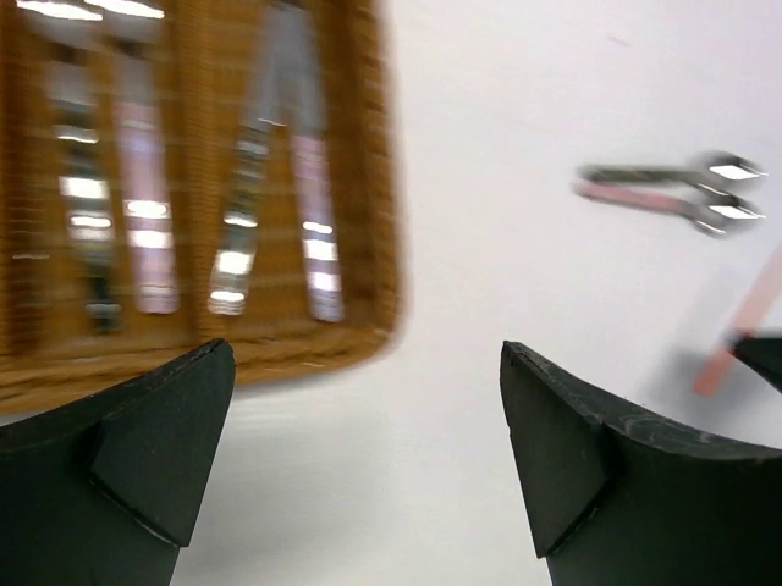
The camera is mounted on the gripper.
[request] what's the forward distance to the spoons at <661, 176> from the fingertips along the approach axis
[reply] ~12 inches.
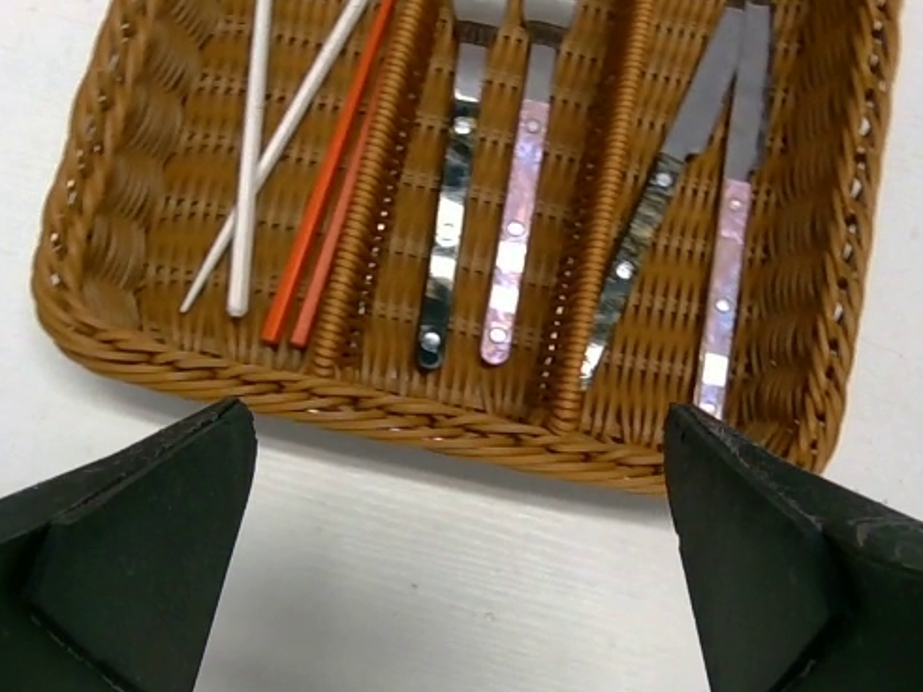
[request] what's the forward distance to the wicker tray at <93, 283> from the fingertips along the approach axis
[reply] ~4 inches.
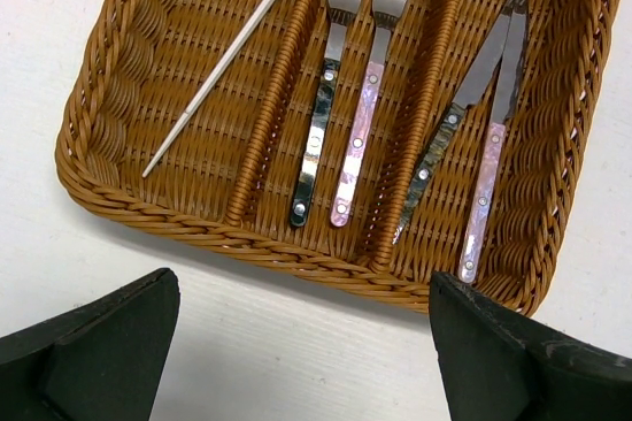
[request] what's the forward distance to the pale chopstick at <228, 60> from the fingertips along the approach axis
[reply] ~8 inches.
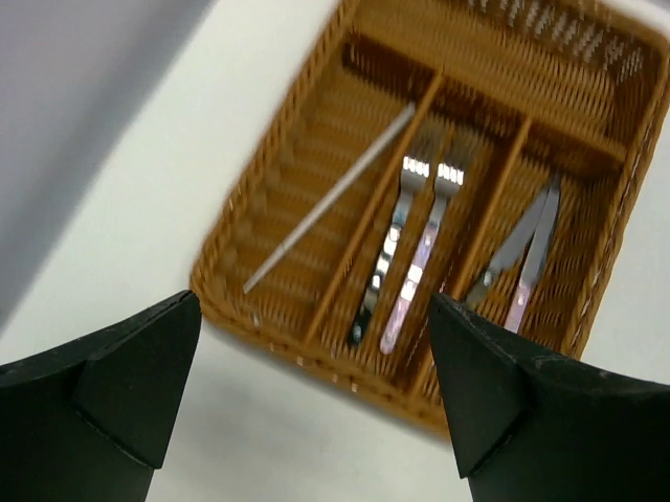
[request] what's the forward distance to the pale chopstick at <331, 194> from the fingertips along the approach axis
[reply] ~8 inches.
